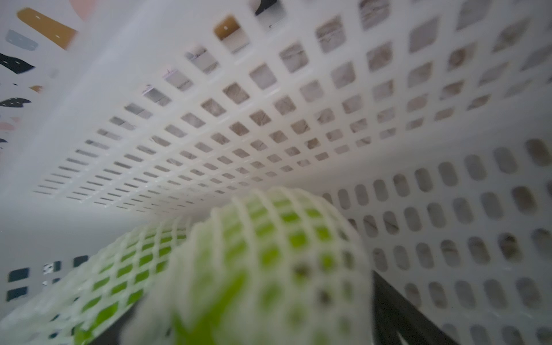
The gripper's remaining advance to be level with the white lattice basket at pixel (x=382, y=104) is 11 mm.
To aim directly at the white lattice basket at pixel (x=382, y=104), the end effector must shift, in its own camera frame, up.
With respect to the gripper tips, the lateral displacement of the white lattice basket at pixel (x=382, y=104) is 40 mm to the right.
